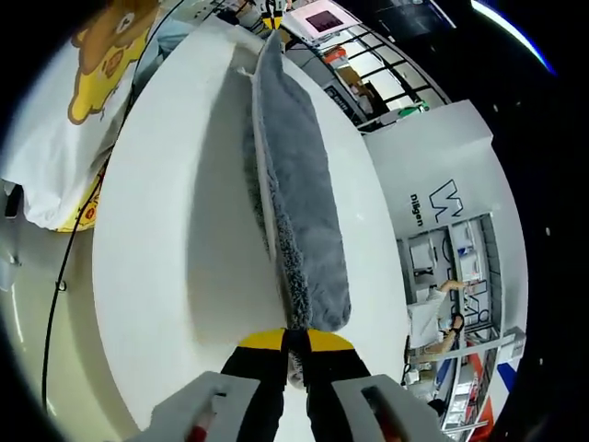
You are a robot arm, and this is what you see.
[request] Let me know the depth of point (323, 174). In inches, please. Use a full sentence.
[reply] Measured from the camera, point (323, 174) is 16.4in away.
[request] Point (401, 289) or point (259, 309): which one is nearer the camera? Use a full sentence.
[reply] Of the two, point (401, 289) and point (259, 309), the one nearest the camera is point (259, 309).
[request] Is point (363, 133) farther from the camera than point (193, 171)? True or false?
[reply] True
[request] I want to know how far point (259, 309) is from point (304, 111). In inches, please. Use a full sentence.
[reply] In the real scene, point (259, 309) and point (304, 111) are separated by 19.4in, point to point.
